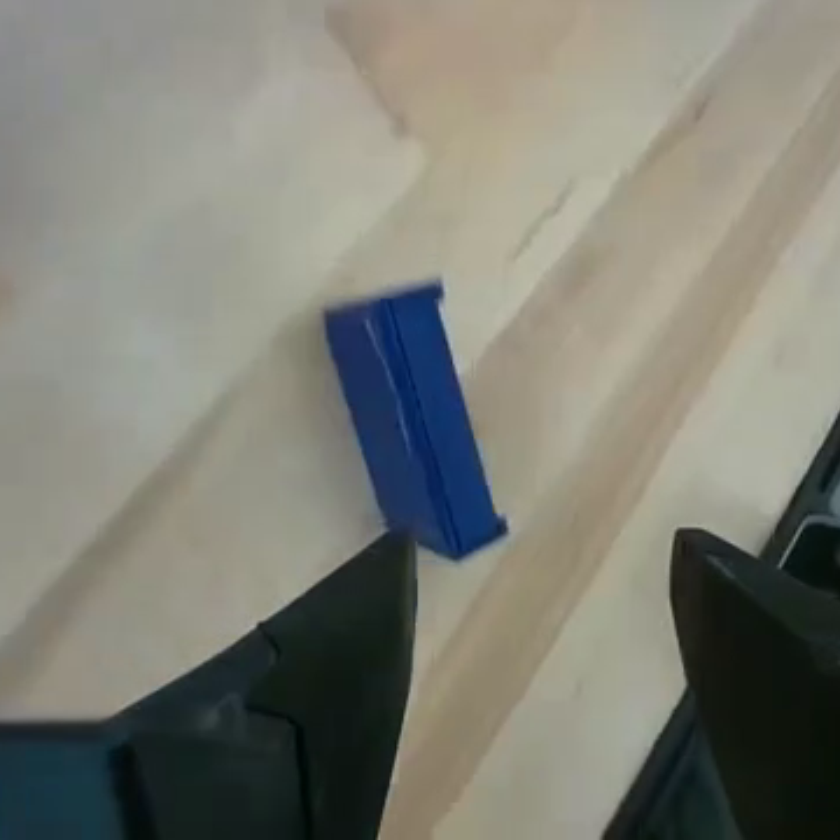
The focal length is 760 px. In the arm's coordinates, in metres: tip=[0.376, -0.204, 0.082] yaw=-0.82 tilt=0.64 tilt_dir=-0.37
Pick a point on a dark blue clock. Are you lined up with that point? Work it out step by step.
Dark blue clock: pixel (411, 421)
Spot straight below the gripper: (312, 479)
Gap right in the image ~ 0.011 m
Gap up in the image ~ 0.015 m
Image right, in the arm's axes = (cos(yaw), sin(yaw)) = (cos(-0.82), sin(-0.82)) = (0.682, -0.731)
Image up, in the arm's axes = (-sin(yaw), cos(yaw)) = (0.731, 0.682)
Move = gap right * image right + gap up * image up = 0.011 * (0.682, -0.731) + 0.015 * (0.731, 0.682) = (0.018, 0.002) m
Goal = tip + move = (0.376, -0.204) + (0.018, 0.002) = (0.394, -0.202) m
Distance to move = sqrt(0.018**2 + 0.002**2) = 0.018 m
Lined up (within 0.02 m)? 0.018 < 0.02, so yes
